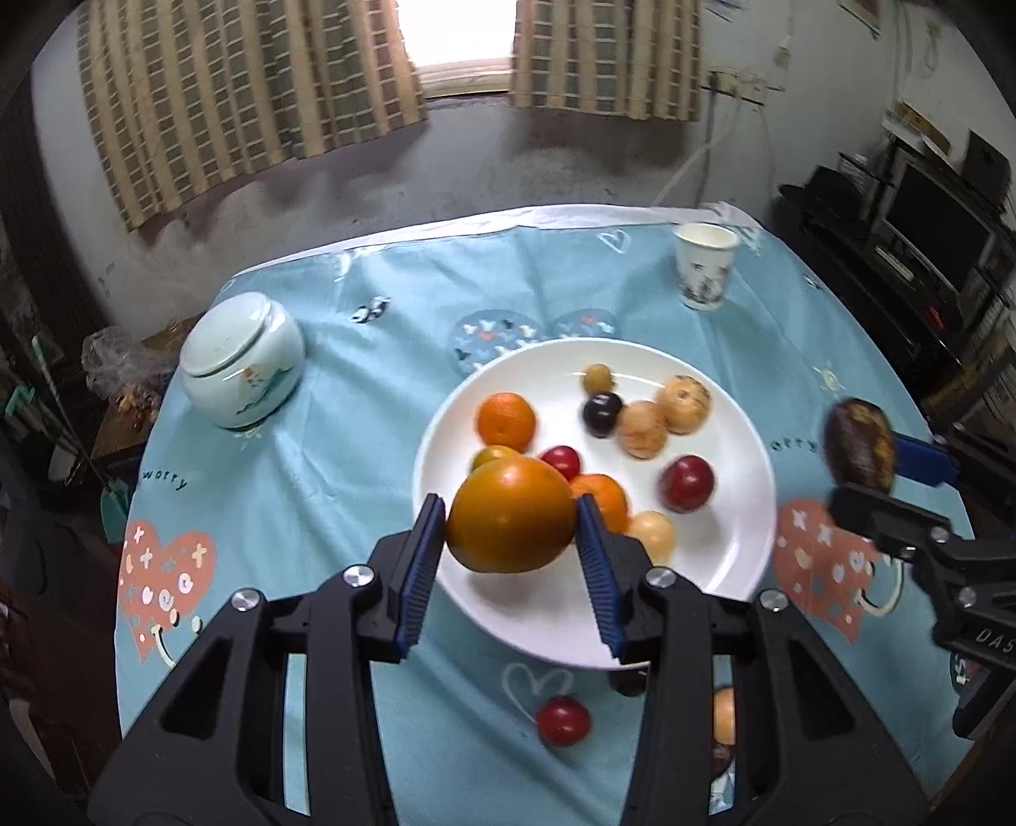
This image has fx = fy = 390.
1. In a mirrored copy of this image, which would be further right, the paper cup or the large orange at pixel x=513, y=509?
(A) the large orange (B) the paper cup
A
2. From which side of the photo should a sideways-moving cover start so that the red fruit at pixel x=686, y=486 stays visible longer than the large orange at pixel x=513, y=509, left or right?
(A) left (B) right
A
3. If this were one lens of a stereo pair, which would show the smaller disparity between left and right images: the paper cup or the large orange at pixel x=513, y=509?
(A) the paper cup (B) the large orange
A
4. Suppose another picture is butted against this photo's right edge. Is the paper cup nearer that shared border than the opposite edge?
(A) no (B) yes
B
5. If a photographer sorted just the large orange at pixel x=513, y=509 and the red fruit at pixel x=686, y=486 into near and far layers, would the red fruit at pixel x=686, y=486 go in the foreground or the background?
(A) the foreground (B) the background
B
